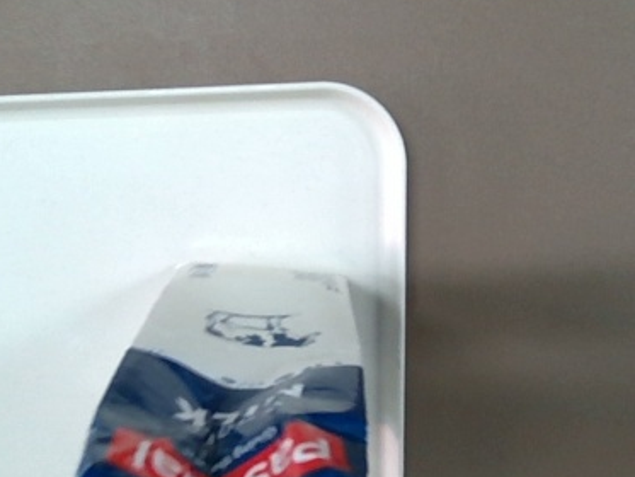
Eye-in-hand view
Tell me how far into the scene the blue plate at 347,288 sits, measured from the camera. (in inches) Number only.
Not found.
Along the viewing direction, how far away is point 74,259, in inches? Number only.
11.6
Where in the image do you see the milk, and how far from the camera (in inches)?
232,438, 5.0 in
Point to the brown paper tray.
No brown paper tray in view.
